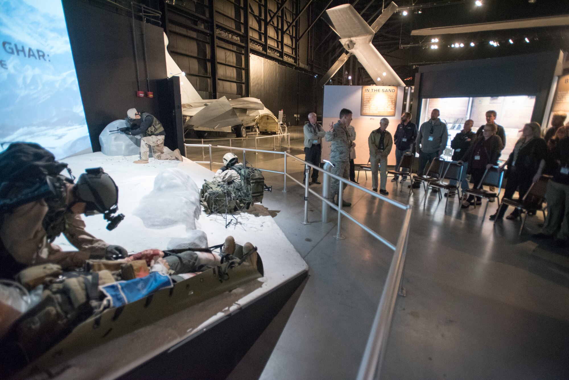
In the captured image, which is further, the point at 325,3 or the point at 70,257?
the point at 325,3

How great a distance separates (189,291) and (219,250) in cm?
115

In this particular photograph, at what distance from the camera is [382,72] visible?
28.8 ft

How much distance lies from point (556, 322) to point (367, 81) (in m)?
38.0

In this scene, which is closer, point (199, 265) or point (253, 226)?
point (199, 265)

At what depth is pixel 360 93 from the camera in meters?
7.98

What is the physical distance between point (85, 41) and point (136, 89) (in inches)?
59.8

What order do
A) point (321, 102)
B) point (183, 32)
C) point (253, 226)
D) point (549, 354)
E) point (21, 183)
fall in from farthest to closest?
point (321, 102), point (183, 32), point (253, 226), point (549, 354), point (21, 183)

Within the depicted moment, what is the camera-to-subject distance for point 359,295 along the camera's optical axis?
2535mm

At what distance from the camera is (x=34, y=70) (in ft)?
14.0

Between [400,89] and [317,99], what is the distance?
26.8m

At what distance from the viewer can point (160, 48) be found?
7.82 m

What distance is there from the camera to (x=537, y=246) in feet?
11.4

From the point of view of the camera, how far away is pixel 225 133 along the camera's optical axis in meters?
18.0

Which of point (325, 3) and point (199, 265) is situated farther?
point (325, 3)

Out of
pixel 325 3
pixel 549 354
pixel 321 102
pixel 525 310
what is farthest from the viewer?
pixel 321 102

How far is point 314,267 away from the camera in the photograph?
2963 mm

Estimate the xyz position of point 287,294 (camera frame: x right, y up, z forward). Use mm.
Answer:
(26, -1000, 2574)

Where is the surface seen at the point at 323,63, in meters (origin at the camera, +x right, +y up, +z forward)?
(4.67, 15.14, 31.97)

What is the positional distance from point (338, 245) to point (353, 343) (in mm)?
1503

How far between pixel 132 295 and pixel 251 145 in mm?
12300

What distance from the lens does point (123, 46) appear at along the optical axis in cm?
682

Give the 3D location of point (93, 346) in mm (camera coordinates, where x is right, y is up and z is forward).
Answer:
(-1162, -954, 1630)
